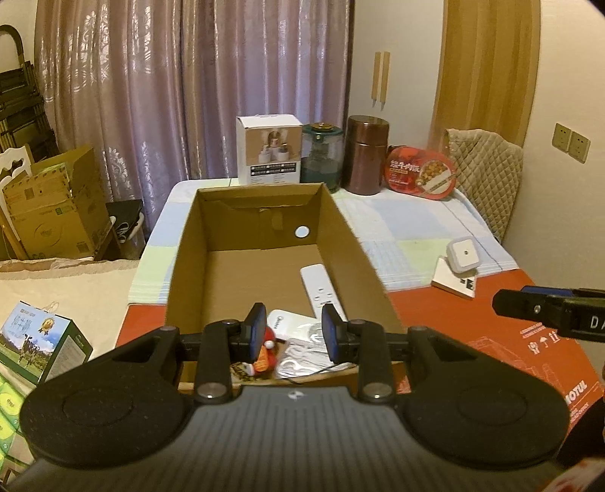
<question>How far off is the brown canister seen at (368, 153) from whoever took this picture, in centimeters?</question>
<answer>About 66.1 centimeters.</answer>
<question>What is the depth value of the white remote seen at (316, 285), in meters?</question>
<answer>About 0.425 meters.</answer>
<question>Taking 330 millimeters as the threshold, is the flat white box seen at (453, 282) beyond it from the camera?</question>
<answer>Yes.</answer>
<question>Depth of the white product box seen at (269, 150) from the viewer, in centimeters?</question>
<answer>About 60.0 centimeters.</answer>
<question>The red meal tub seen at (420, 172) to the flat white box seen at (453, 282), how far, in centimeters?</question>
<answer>About 35.9 centimeters.</answer>
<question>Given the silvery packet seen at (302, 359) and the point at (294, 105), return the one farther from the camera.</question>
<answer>The point at (294, 105).</answer>
